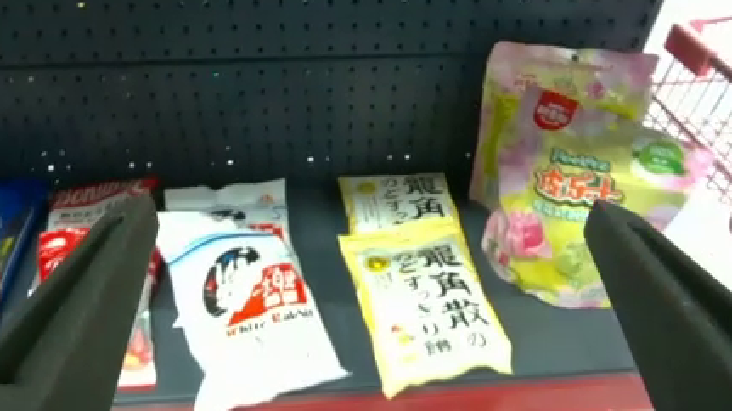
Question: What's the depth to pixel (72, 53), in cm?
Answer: 54.4 centimetres

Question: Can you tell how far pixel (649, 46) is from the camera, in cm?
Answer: 63.4 centimetres

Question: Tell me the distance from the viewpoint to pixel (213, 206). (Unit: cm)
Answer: 61.3 centimetres

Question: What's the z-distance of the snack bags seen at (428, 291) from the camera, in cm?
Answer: 54.4 centimetres

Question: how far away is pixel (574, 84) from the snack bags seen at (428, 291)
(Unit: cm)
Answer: 25.3 centimetres

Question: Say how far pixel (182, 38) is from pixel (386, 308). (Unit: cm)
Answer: 32.7 centimetres

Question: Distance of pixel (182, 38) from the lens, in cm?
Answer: 54.7 centimetres

